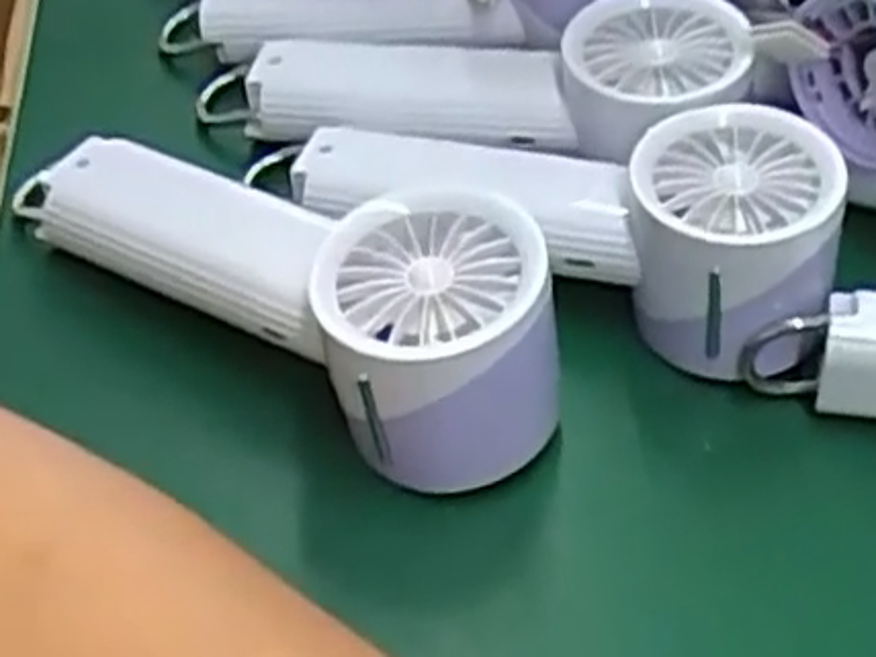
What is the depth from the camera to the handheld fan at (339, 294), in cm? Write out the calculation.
Edge pixels: (91, 136), (545, 449)
True size across the view ≈ 16.2 cm
Size in pixels = √((545 - 91)² + (449 - 136)²) = 551 px
Focal length ≈ 1280 px
Depth = focal length · true size / size in pixels = 1280 · 16.2 / 551 = 37.6 cm
